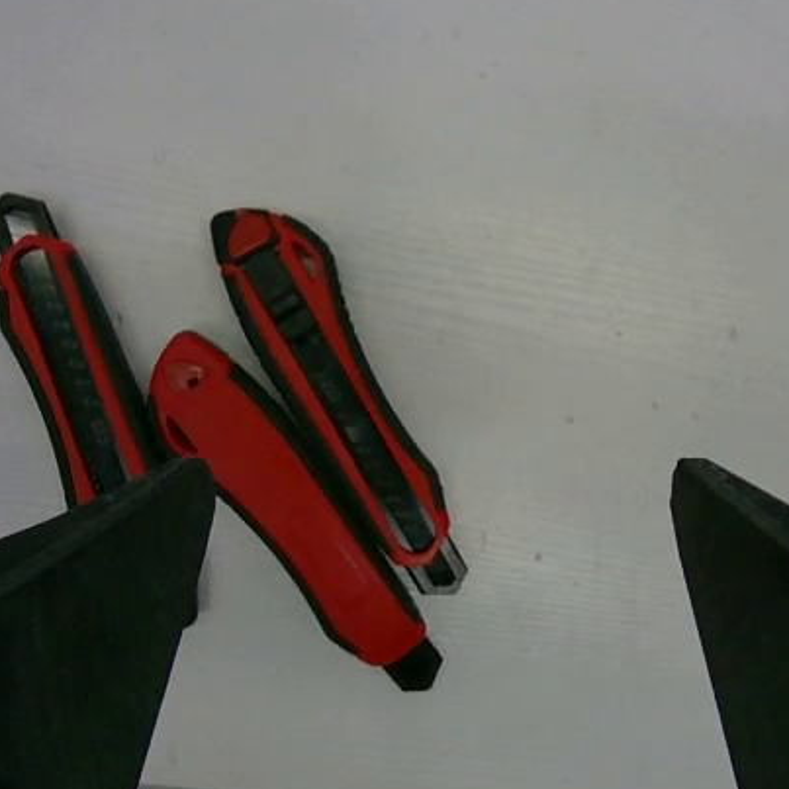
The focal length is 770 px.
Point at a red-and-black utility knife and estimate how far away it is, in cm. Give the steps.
Location: (278, 271)
Edge pixels: (248, 210), (431, 591)
Size in pixels = √((431 − 248)² + (591 − 210)²) = 423 px
True size ≈ 15.2 cm
Distance = focal length × true size ÷ size in pixels = 770 × 15.2 ÷ 423 = 27.7 cm
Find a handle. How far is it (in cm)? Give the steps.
Location: (214, 414)
Edge pixels: (163, 355), (434, 677)
Size in pixels = √((434 − 163)² + (677 − 355)²) = 421 px
True size ≈ 15.4 cm
Distance = focal length × true size ÷ size in pixels = 770 × 15.4 ÷ 421 = 28.2 cm
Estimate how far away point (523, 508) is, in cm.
29.9
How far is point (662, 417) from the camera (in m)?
0.31
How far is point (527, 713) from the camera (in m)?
0.30
